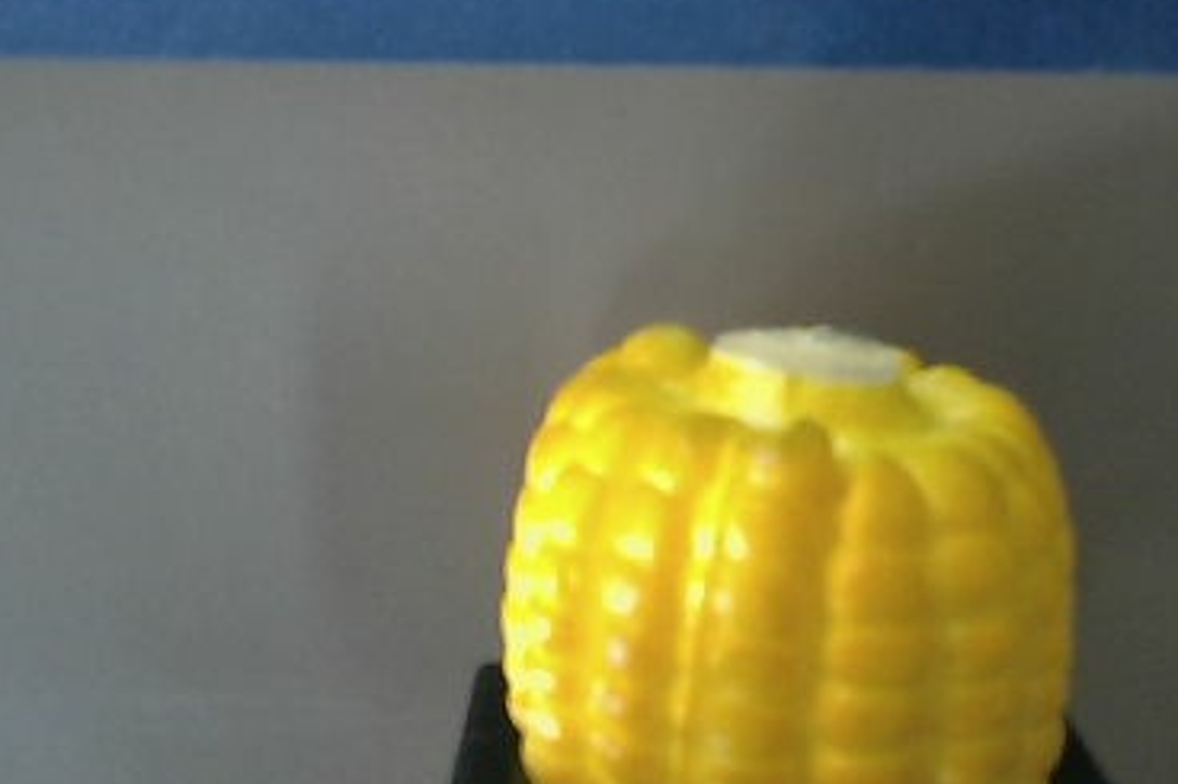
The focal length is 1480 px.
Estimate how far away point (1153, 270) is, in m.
0.158
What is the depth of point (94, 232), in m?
0.155
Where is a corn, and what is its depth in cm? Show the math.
Position in the image: (789, 609)
Endpoints: (507, 651), (1070, 651)
Span in pixels = 1070 - 507 = 563 px
Real span ≈ 4.8 cm
Distance = focal length × real span / span in pixels = 1480 × 4.8 / 563 = 12.6 cm
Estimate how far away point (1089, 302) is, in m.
0.159
